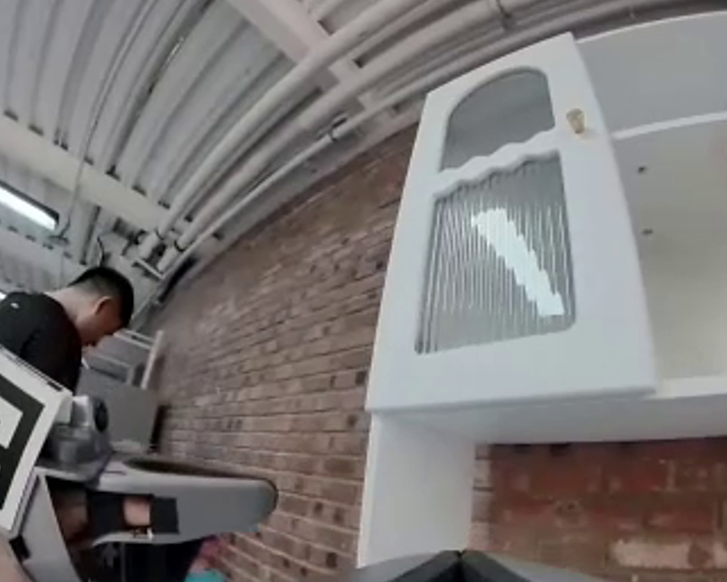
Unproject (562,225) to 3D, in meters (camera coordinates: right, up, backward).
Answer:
(0.197, 0.077, -0.316)

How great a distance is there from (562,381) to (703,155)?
1.196 ft

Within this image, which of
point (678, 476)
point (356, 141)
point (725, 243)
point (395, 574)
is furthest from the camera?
point (356, 141)

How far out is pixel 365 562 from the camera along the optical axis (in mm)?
294

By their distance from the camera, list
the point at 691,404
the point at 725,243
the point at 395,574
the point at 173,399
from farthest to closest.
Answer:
the point at 173,399
the point at 725,243
the point at 691,404
the point at 395,574

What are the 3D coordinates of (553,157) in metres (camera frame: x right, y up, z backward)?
(0.217, 0.173, -0.375)

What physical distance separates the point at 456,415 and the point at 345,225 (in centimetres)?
112.3

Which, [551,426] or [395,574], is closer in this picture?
[395,574]

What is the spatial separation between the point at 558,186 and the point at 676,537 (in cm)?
51.4

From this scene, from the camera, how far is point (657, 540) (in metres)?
0.277

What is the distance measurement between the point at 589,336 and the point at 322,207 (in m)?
1.483

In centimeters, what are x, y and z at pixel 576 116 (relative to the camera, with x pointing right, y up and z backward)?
(23.0, 21.9, -34.7)

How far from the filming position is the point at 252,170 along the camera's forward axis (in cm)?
181.0

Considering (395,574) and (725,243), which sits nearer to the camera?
(395,574)

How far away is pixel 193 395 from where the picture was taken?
5.807 feet

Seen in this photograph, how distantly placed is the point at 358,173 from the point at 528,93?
110.5 cm

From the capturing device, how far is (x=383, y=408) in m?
0.360

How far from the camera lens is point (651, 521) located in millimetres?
298

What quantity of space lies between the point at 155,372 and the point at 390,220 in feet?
7.793

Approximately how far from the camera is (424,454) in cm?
41.3

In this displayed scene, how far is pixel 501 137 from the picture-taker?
459 mm

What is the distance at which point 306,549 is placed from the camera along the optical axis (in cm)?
75.0

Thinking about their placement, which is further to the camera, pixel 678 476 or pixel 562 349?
pixel 678 476
